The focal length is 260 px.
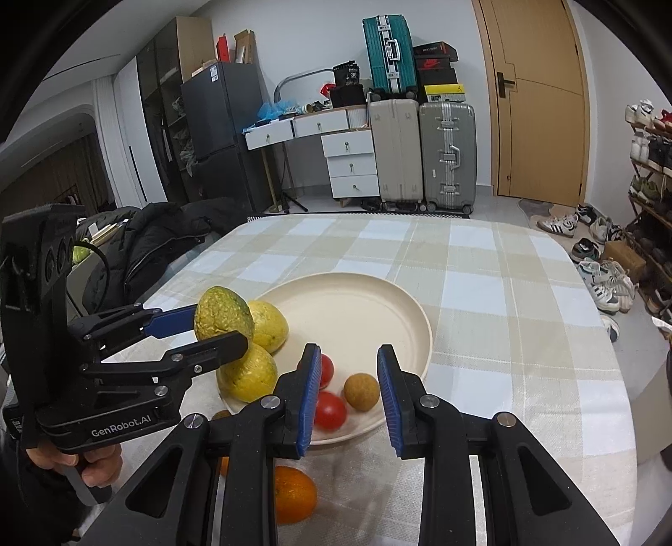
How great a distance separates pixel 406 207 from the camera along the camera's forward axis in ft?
5.912

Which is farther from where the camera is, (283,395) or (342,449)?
(342,449)

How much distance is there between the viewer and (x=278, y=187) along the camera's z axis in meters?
2.318

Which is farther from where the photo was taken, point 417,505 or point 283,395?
point 417,505

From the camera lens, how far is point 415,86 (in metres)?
1.251

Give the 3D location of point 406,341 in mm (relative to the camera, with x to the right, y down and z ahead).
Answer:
(57, 49, 242)

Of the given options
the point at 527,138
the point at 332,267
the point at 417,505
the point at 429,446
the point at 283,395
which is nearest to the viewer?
the point at 429,446

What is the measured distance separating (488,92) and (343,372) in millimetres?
2345

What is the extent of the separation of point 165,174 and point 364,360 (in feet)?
10.737

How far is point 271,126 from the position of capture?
5.257 feet

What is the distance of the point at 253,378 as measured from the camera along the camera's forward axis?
0.166 m

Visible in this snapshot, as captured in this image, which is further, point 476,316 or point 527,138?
point 527,138

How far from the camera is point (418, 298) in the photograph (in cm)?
30.3

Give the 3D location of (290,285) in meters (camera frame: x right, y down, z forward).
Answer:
(-0.072, -0.006, 0.315)

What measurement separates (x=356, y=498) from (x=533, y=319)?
0.259m

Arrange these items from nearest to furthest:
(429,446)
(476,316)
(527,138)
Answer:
(429,446) < (476,316) < (527,138)

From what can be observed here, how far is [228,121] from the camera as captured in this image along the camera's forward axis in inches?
63.40

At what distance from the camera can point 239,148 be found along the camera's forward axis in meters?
1.770

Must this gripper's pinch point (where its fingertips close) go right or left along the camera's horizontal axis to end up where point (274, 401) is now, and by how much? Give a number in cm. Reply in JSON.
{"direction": "left", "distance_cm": 2.6}

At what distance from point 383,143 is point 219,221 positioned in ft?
3.941

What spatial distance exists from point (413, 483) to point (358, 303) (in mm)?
201

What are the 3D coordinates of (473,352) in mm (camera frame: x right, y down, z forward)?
(123, 60, 227)

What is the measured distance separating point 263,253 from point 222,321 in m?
0.323

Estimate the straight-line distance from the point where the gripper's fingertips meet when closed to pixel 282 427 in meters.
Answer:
0.061

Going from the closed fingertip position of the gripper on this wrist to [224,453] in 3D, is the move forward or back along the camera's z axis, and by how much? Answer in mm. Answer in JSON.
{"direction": "back", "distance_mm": 65}

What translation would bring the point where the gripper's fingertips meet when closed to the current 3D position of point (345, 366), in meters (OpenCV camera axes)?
(-0.003, 0.035, 0.105)

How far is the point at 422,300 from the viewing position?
0.299 m
